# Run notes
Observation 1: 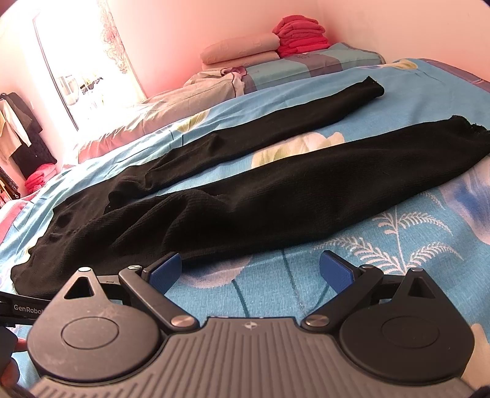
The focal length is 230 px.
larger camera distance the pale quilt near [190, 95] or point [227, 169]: The pale quilt near [190, 95]
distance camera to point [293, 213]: 173 mm
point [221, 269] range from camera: 166 mm
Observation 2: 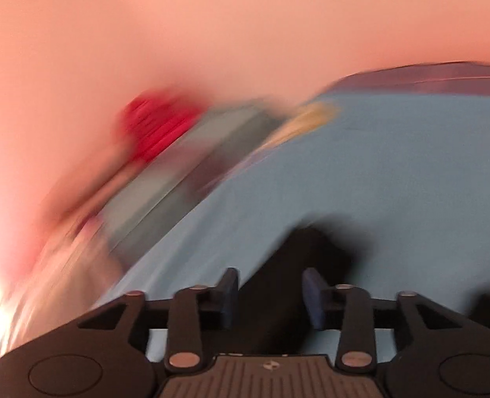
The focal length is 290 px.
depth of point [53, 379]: 43 mm
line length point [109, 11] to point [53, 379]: 1599 mm
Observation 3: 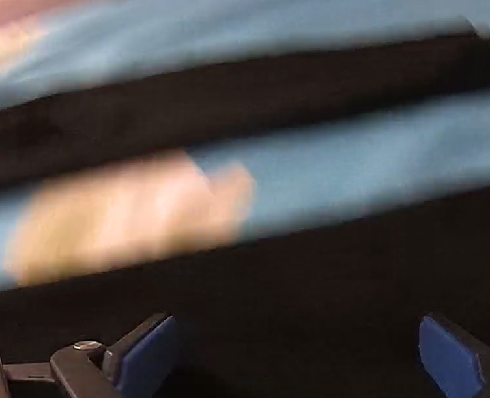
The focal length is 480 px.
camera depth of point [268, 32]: 359 mm
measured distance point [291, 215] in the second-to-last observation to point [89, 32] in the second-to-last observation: 1437 mm
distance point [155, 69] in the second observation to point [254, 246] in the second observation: 1324 mm
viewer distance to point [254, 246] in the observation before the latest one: 269 mm
